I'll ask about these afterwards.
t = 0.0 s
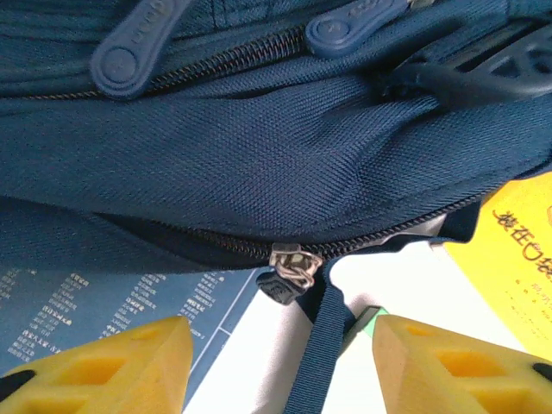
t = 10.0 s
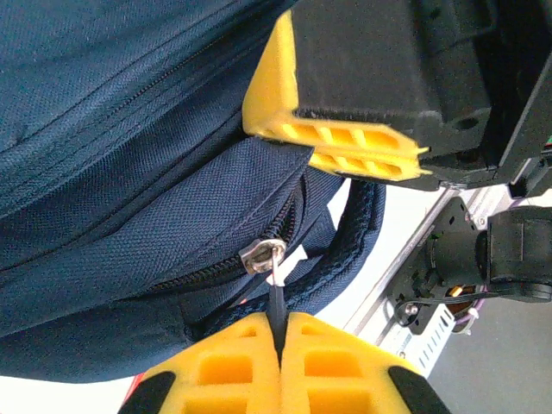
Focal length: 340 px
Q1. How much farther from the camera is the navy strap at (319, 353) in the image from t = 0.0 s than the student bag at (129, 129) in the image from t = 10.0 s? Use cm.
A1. 9.1

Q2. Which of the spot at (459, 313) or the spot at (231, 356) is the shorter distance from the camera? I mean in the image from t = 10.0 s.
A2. spot at (231, 356)

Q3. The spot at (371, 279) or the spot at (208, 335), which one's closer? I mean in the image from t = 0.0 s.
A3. spot at (208, 335)

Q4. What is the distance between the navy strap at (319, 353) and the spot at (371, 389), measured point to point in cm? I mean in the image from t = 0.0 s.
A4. 4.2

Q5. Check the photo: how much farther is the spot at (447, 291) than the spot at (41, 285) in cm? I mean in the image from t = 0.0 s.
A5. 5.9

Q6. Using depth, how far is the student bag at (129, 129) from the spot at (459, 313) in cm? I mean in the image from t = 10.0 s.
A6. 46.9

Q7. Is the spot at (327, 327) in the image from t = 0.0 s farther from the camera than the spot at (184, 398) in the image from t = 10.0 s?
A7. Yes

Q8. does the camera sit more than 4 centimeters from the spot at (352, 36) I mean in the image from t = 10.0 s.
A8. Yes

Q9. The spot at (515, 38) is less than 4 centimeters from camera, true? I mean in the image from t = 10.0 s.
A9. No

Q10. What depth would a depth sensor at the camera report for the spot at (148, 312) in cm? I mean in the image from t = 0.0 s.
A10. 19.0

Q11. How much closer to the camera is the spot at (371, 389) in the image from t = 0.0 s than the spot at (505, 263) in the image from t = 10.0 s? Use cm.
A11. 11.4

